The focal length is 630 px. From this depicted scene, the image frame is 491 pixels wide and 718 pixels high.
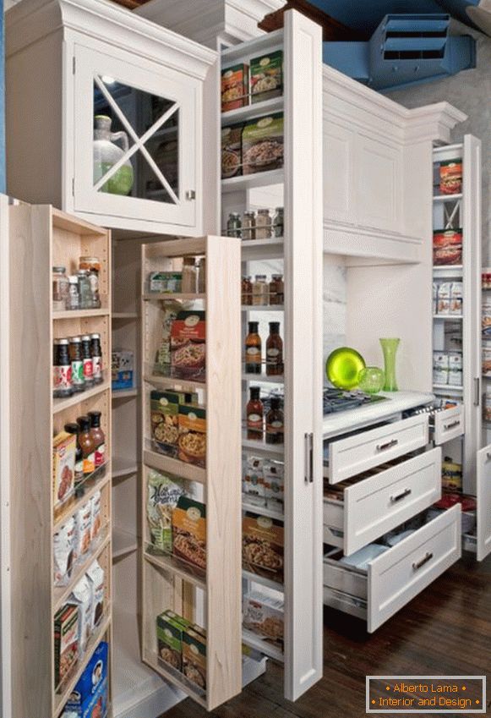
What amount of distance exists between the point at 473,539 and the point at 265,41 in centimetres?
271

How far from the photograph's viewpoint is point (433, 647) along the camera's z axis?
2.52 meters

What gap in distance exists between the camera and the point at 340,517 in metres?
2.51

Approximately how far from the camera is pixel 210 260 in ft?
5.98

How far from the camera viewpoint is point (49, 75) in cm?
184

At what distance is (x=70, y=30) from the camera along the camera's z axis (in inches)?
70.5

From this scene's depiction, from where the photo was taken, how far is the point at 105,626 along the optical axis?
6.12ft

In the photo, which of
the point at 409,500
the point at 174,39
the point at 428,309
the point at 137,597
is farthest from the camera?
the point at 428,309

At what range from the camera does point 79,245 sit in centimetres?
199

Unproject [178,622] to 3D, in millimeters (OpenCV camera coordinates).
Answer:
(-224, 883, 2121)

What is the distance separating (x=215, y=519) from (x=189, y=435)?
10.7 inches

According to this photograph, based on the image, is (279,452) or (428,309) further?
(428,309)

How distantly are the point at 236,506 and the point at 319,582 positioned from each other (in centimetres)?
50

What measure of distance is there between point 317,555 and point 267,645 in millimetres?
373

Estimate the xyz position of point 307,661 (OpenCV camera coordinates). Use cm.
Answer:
(22, 106, 220)

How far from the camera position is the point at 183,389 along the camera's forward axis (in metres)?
2.33

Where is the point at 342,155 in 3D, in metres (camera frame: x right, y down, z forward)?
(0.46, -0.97, 3.00)

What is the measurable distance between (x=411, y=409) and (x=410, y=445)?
30 centimetres

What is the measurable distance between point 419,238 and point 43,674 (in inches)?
115

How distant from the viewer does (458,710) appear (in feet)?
7.02

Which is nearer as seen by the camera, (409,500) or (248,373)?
(248,373)

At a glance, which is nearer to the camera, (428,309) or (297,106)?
(297,106)

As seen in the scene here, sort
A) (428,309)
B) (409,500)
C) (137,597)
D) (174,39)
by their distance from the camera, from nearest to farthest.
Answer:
(174,39) < (137,597) < (409,500) < (428,309)
